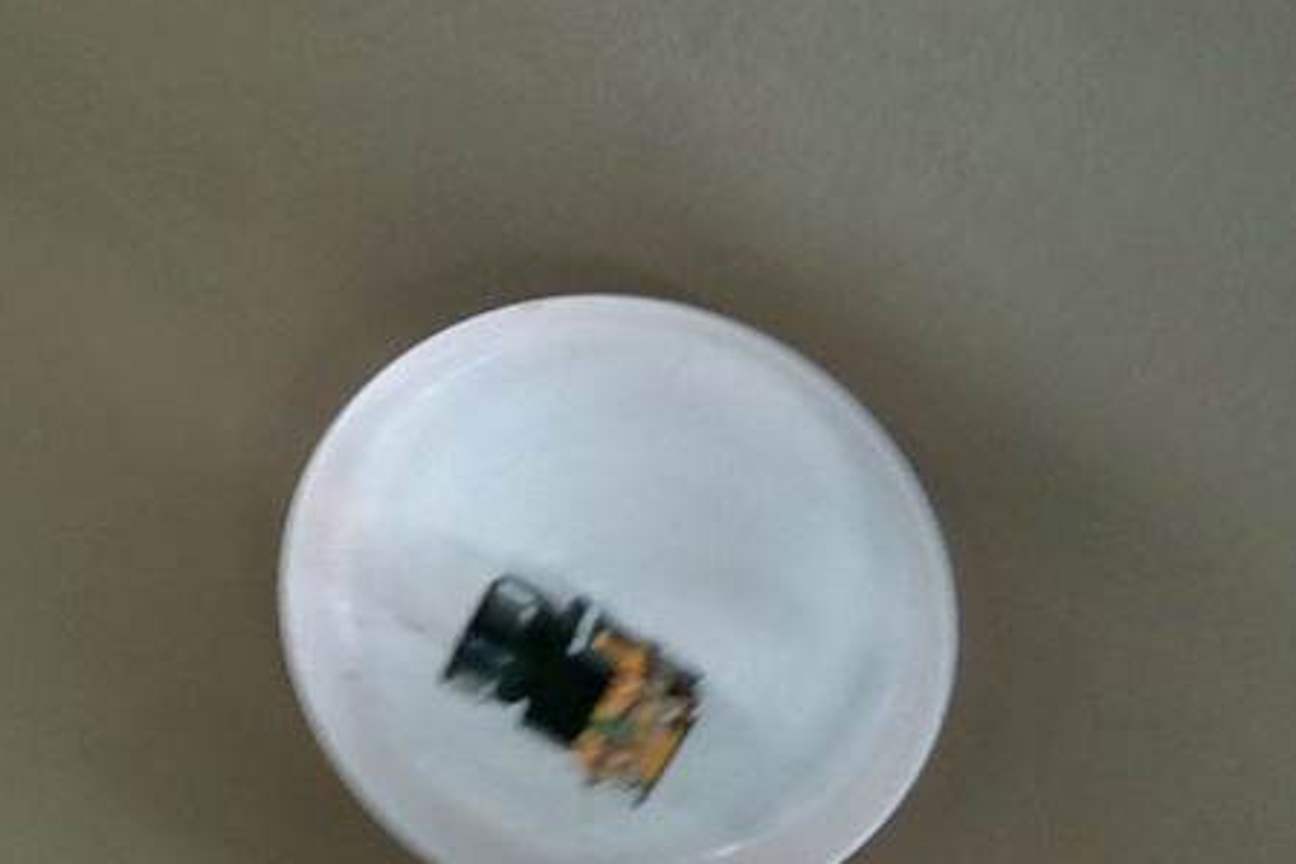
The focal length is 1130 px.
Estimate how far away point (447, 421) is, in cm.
31.3
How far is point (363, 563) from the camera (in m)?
0.33
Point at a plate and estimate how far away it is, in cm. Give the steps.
Pixel: (627, 453)
Edges: (379, 374), (853, 847)
Size in the image = √((853 − 379)² + (847 − 374)²) = 670 px
True size ≈ 18.4 cm
Distance from the camera = focal length × true size / size in the image = 1130 × 18.4 / 670 = 31.0 cm
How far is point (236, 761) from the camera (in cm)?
37.3
